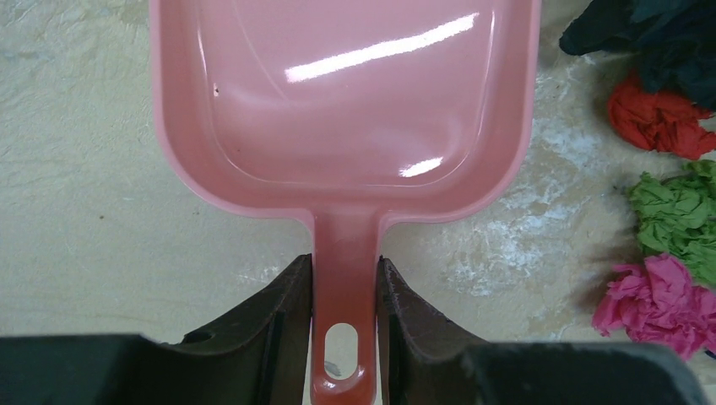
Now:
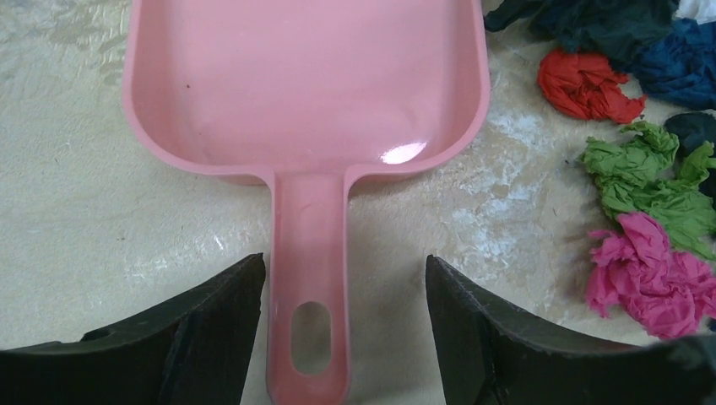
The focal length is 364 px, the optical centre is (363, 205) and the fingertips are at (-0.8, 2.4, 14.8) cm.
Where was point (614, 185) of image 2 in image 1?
[654, 224]
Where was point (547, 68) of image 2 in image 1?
[620, 98]
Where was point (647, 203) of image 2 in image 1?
[685, 241]
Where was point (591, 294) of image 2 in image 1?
[598, 318]
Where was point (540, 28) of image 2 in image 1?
[628, 43]
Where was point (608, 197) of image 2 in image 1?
[645, 233]
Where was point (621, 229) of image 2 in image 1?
[645, 269]
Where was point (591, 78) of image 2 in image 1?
[666, 116]
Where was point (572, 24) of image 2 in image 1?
[660, 65]
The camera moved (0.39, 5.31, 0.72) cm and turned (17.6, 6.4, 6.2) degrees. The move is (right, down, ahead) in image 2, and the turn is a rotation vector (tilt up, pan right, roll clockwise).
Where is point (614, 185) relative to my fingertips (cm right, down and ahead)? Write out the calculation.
Match in image 1: (654, 224)
Lens distortion: small
Corrected for the turn = (654, 224) rotated by (-17.6, -6.4, -6.2) degrees = (611, 306)
Disparity in y = 306 - 185 = 121 px
Pixels from centre = 306 - 205 = 101 px
Depth = (focal length · move down - pixels from centre · move ahead) / disparity = (364 · 5.31 - 101 · 0.72) / 121 = (1932.84 - 72.72) / 121 = 1860.12 / 121 = 15.4 cm
Right of the camera = (x - centre x) · depth / focal length = (614 - 363) · 15.4 / 364 = 10.6 cm
Down from the camera = (y - centre y) · depth / focal length = (185 - 205) · 15.4 / 364 = -0.8 cm
Offset = (right, down, depth) - fingertips = (10.6, -0.8, 15.4) - (-0.8, 2.4, 14.8) = (11.4, -3.2, 0.6) cm
Between the fingers? no
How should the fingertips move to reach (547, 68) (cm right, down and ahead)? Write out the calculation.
Match in image 1: (620, 98)
Lens distortion: small
Corrected for the turn = (620, 98) rotated by (-17.6, -6.4, -6.2) degrees = (547, 194)
Disparity in y = 194 - 68 = 126 px
Pixels from centre = 194 - 205 = -11 px
Depth = (focal length · move down - pixels from centre · move ahead) / disparity = (364 · 5.31 - (-11) · 0.72) / 126 = (1932.84 - (-7.92)) / 126 = 1940.76 / 126 = 15.4 cm
Right of the camera ≈ 7.9 cm
Down from the camera ≈ -5.9 cm
Offset = (right, down, depth) - fingertips = (7.9, -5.9, 15.4) - (-0.8, 2.4, 14.8) = (8.7, -8.3, 0.6) cm
Between the fingers? no
